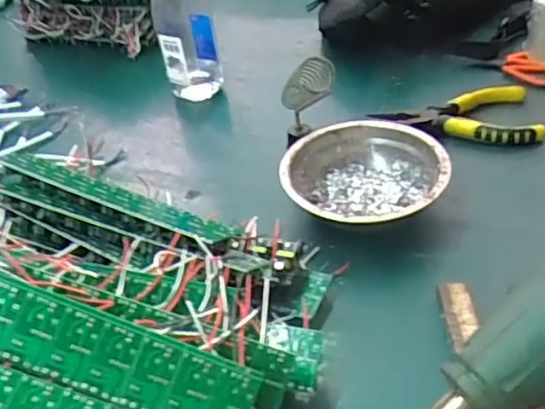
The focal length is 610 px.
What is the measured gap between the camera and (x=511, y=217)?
0.458 meters

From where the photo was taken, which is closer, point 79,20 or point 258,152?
point 258,152

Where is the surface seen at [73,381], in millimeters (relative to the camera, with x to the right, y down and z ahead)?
(-97, 87, 303)

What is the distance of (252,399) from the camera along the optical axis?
0.304 metres

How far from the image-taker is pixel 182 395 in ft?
0.995

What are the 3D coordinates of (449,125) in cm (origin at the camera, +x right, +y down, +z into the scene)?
(15.6, -7.0, 53.0)

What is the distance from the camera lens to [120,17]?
721mm

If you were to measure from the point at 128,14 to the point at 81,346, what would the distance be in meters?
0.510

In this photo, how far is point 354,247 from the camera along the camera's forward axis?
45.2 cm

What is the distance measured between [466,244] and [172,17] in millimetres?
381

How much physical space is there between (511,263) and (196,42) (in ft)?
1.313

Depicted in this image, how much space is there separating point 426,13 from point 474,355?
0.489 metres

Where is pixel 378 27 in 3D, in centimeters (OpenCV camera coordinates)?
(10.6, -17.7, 60.0)

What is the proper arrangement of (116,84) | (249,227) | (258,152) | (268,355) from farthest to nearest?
1. (116,84)
2. (258,152)
3. (249,227)
4. (268,355)

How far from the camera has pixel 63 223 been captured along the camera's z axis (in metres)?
0.412

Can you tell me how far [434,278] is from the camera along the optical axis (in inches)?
16.73

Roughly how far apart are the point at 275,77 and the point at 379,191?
230 millimetres

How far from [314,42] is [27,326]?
483 millimetres

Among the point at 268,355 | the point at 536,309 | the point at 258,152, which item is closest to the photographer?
the point at 536,309

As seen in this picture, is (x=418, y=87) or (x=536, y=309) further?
(x=418, y=87)

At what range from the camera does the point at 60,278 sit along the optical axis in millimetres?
322

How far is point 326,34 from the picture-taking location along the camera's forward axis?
0.646m

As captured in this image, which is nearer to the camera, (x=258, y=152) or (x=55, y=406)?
(x=55, y=406)
